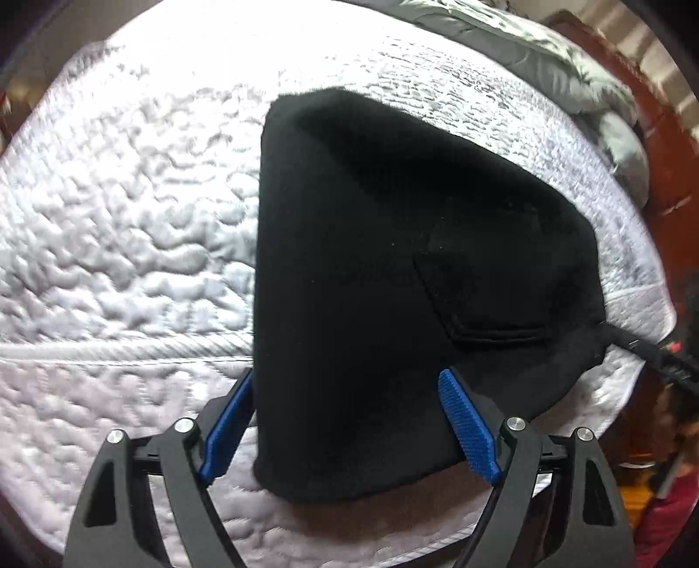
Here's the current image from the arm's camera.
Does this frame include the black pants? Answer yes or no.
Yes.

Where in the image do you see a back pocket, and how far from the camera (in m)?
(493, 297), 0.141 m

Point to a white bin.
I can't answer that: there isn't a white bin in the photo.

